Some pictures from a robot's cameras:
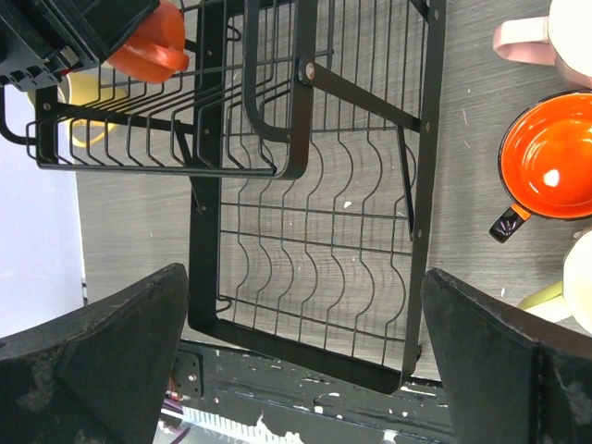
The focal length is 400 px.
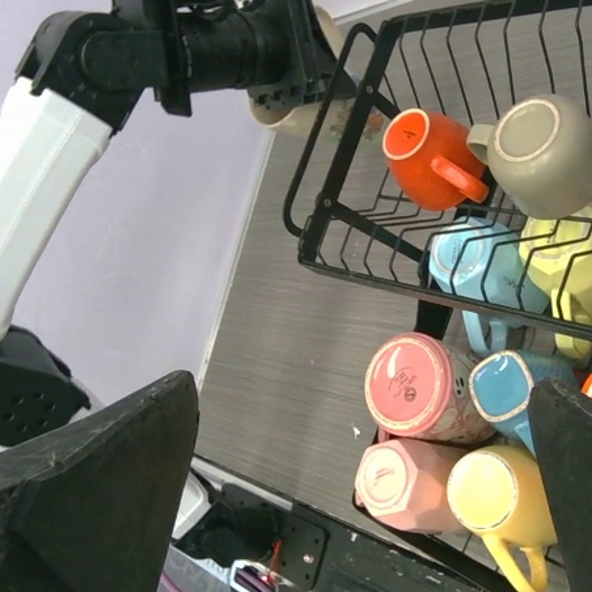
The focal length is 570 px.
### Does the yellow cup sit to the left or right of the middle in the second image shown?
Right

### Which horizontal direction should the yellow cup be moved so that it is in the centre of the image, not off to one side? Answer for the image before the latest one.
Right

